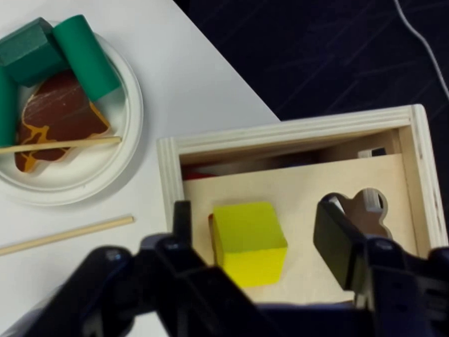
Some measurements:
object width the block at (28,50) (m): 0.043
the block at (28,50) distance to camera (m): 0.276
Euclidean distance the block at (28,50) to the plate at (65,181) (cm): 10.6
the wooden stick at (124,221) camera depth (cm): 31.5
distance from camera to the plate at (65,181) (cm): 31.2
